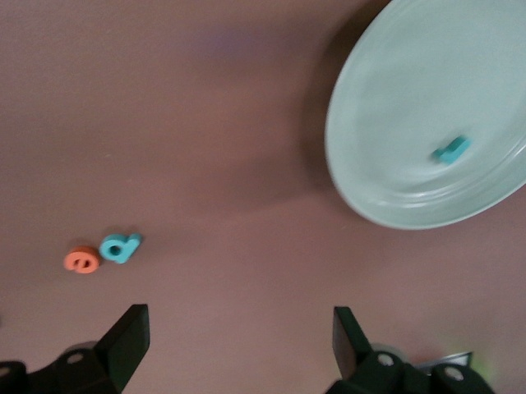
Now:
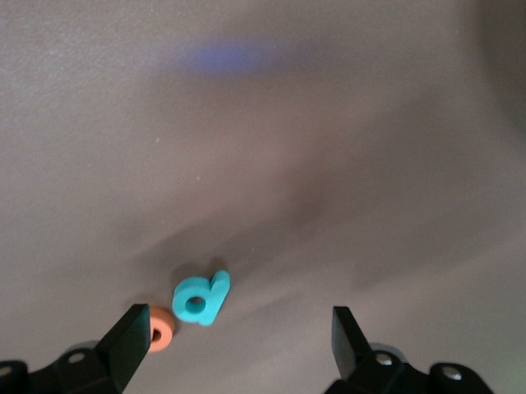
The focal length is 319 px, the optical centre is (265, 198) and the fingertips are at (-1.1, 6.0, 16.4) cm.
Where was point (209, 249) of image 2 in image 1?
[130, 220]
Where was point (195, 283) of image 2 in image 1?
[117, 238]
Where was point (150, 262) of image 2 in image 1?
[90, 220]
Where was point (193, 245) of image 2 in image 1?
[120, 215]
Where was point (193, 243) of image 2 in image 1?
[120, 215]
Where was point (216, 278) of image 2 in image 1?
[131, 237]
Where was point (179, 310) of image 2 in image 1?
[104, 252]
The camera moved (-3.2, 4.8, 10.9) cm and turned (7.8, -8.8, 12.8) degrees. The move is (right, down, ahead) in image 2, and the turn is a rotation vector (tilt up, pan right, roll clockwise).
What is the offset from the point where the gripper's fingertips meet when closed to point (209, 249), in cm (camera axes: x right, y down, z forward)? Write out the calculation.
In image 1: (130, 220)
Lens distortion: small
With the camera's turn undone = (130, 220) rotated by (-7.8, 8.8, -12.8) degrees = (194, 285)
Shift in y = 285 − 249 = 36 px
Pixels from centre = 285 − 198 = 87 px
Depth = (focal length × move down − pixels from centre × move ahead) ÷ shift = (319 × 4.8 − 87 × 10.9) ÷ 36 = (1531.2 − 948.3) ÷ 36 = 582.9 ÷ 36 = 16.2 cm
Right of the camera = (x − centre x) × depth ÷ focal length = (209 − 265) × 16.2 ÷ 319 = -2.8 cm
Down from the camera = (y − centre y) × depth ÷ focal length = (249 − 198) × 16.2 ÷ 319 = 2.6 cm
Offset = (right, down, depth) − fingertips = (-2.8, 2.6, 16.2) − (-1.1, 6.0, 16.4) = (-1.7, -3.4, -0.2) cm
Between the fingers? no
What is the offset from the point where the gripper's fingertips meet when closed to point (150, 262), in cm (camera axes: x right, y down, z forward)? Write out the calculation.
In image 1: (90, 220)
Lens distortion: small
With the camera's turn undone = (90, 220) rotated by (-7.8, 8.8, -12.8) degrees = (159, 293)
Shift in y = 293 − 262 = 31 px
Pixels from centre = 293 − 198 = 95 px
Depth = (focal length × move down − pixels from centre × move ahead) ÷ shift = (319 × 4.8 − 95 × 10.9) ÷ 31 = (1531.2 − 1035.5) ÷ 31 = 495.7 ÷ 31 = 16.0 cm
Right of the camera = (x − centre x) × depth ÷ focal length = (150 − 265) × 16.0 ÷ 319 = -5.8 cm
Down from the camera = (y − centre y) × depth ÷ focal length = (262 − 198) × 16.0 ÷ 319 = 3.2 cm
Offset = (right, down, depth) − fingertips = (-5.8, 3.2, 16.0) − (-1.1, 6.0, 16.4) = (-4.7, -2.8, -0.4) cm
Between the fingers? no
